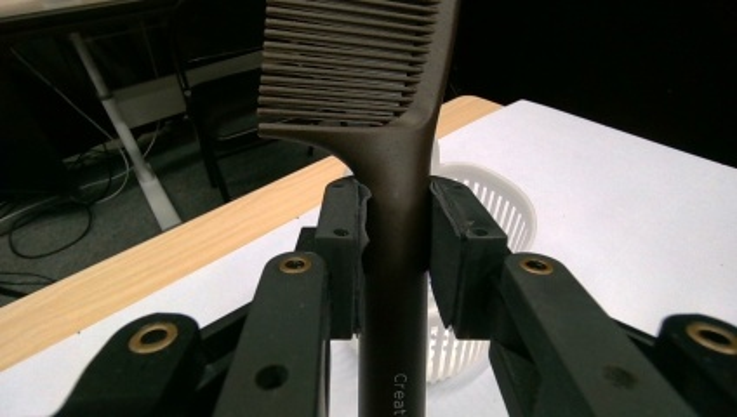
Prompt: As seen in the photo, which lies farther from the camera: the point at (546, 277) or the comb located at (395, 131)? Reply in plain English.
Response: From the camera's viewpoint, the farther of the point at (546, 277) and the comb located at (395, 131) is the comb located at (395, 131).

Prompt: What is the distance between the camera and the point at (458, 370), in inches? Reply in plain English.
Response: The z-distance from the camera to the point at (458, 370) is 9.7 in.

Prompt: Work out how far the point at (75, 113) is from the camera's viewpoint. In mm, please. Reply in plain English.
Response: The depth of the point at (75, 113) is 1491 mm.

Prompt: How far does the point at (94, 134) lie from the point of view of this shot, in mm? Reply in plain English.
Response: In camera coordinates, the point at (94, 134) has a depth of 1576 mm.

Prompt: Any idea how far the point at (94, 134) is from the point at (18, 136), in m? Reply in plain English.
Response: The segment joining the point at (94, 134) and the point at (18, 136) has a length of 0.400 m.

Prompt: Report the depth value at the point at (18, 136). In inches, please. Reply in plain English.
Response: The point at (18, 136) has a depth from the camera of 46.7 in.

